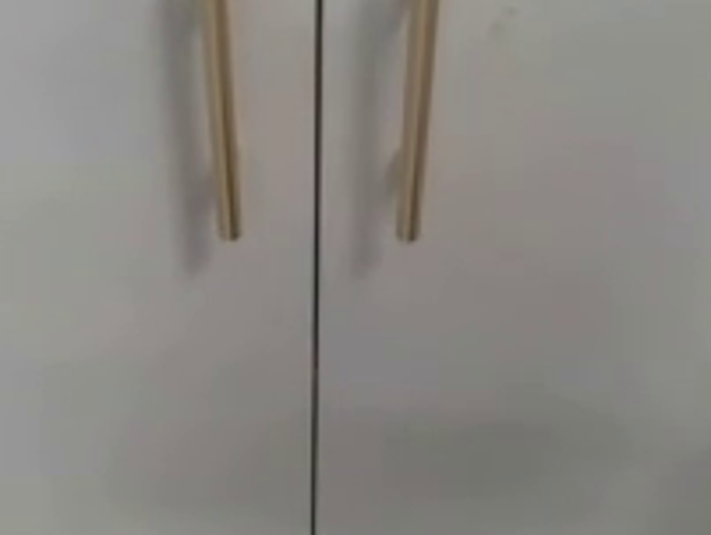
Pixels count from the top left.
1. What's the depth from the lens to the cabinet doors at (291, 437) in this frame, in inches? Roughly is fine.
about 26 inches
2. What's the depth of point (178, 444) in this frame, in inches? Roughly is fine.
about 26 inches
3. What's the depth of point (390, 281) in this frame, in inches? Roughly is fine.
about 22 inches
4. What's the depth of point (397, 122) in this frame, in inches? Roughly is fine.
about 20 inches
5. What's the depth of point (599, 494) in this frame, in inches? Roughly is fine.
about 28 inches
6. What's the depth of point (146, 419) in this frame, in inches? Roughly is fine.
about 25 inches
